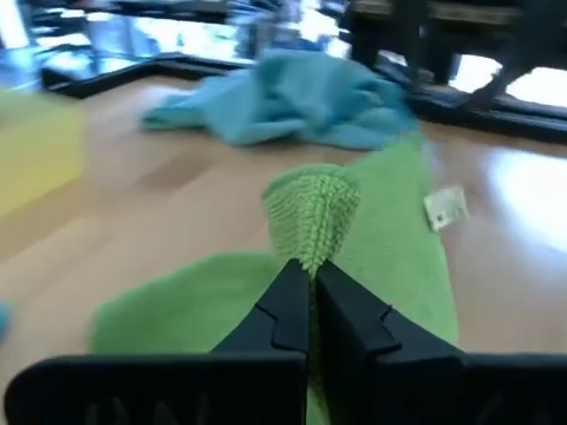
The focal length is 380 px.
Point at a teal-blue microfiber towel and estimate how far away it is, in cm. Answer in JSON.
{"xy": [308, 95], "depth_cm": 43.5}
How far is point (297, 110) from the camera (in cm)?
43.0
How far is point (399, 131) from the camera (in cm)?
44.3
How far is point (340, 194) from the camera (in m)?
0.129
